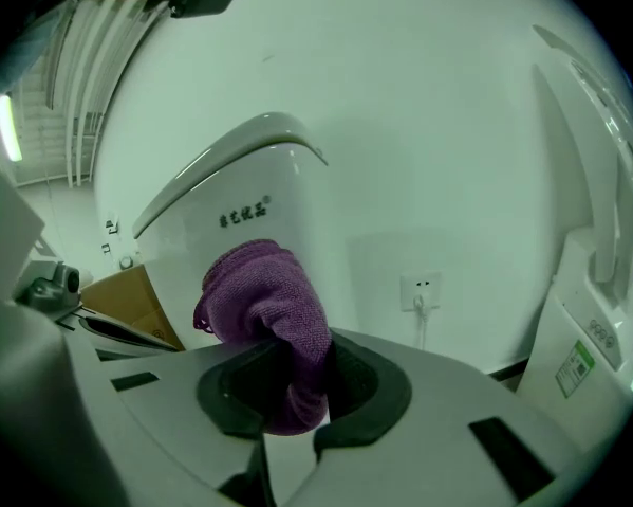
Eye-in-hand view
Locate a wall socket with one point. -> (x=422, y=291)
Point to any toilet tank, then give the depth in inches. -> (x=238, y=194), 4.1 inches
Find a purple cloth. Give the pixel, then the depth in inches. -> (x=274, y=331), 3.5 inches
